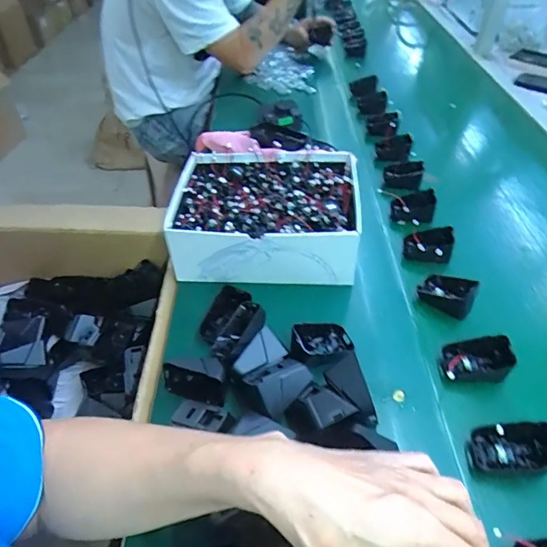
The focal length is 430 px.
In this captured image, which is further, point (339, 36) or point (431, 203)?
point (339, 36)

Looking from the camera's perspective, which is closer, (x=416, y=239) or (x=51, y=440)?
(x=51, y=440)

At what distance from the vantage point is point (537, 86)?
1171 millimetres

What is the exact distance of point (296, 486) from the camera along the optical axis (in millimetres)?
238

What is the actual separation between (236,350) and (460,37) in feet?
4.61

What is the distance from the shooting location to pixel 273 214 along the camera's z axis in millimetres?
612

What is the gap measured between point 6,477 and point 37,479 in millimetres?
27

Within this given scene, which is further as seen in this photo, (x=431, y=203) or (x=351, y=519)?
(x=431, y=203)

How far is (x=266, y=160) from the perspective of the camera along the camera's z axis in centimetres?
67.0

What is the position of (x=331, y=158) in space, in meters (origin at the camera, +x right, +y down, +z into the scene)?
(0.091, -0.179, 0.668)

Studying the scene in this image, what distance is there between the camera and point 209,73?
1382 mm

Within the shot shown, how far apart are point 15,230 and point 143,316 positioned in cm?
26.3

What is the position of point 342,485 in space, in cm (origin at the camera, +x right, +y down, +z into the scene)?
(3.9, 12.0, 24.2)

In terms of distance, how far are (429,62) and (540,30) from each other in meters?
0.52

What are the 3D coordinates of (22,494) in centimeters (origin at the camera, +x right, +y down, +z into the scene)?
(-15.3, 13.5, 26.1)

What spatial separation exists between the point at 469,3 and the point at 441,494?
178.0cm

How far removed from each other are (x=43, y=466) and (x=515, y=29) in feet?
5.17

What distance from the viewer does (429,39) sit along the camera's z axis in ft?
5.80

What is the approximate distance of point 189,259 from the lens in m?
0.56

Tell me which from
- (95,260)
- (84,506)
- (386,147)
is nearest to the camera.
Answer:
(84,506)

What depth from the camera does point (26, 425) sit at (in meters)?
0.28

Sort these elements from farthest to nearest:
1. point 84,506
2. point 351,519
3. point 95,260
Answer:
point 95,260, point 84,506, point 351,519

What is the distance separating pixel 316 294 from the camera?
1.892ft
